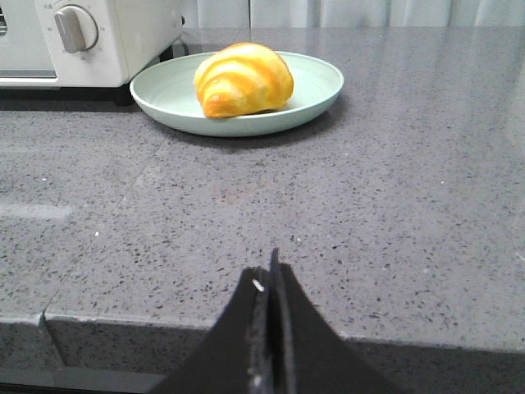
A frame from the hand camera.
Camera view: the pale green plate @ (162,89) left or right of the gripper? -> I'm going with left.
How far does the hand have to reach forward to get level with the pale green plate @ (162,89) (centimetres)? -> 31.0 cm along the approach axis.
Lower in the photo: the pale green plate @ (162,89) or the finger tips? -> In the photo, the finger tips appear lower than the pale green plate @ (162,89).
